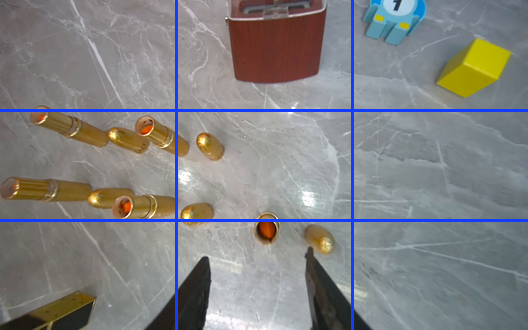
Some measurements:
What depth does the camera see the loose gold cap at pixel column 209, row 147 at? 0.167 meters
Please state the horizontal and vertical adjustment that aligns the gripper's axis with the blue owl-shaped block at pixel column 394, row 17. 0.138 meters to the right, 0.127 meters up
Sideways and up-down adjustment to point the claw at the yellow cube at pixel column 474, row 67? 0.187 meters to the right, 0.084 meters up
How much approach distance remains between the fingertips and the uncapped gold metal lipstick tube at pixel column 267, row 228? 0.030 meters
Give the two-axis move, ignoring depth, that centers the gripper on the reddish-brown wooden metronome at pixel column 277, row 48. 0.016 meters to the right, 0.099 meters up
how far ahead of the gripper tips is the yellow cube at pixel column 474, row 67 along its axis 0.117 meters
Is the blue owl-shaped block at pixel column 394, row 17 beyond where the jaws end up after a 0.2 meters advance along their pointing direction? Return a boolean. false
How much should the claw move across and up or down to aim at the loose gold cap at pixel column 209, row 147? 0.045 meters to the left, 0.024 meters up
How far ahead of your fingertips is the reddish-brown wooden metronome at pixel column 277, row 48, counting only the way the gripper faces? 0.141 meters
